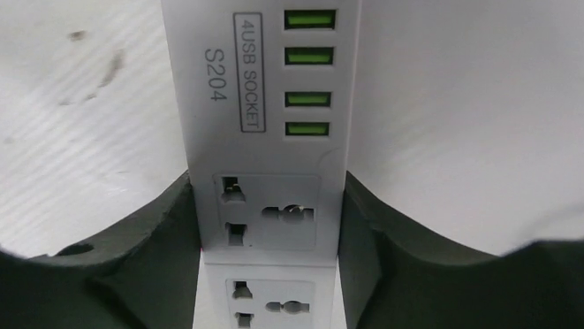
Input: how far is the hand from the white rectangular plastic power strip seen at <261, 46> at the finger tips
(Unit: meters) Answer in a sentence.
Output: The distance separating the white rectangular plastic power strip seen at <261, 46> from the fingertips is 0.065 m.
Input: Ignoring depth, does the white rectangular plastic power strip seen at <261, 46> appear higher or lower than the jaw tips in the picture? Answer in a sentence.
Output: The white rectangular plastic power strip seen at <261, 46> is higher in the picture.
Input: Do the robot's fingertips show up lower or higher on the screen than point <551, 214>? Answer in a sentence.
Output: The robot's fingertips are higher in the camera image.
